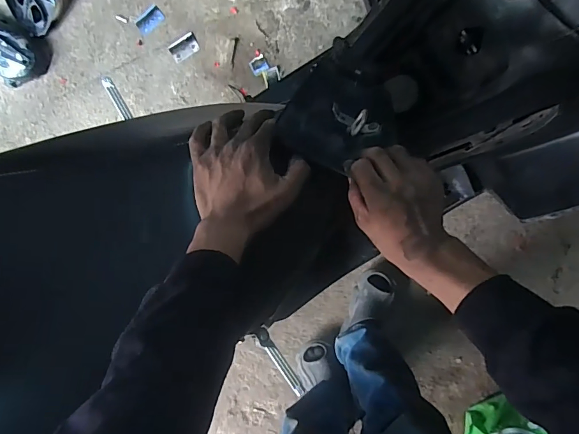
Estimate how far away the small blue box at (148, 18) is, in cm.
121.8
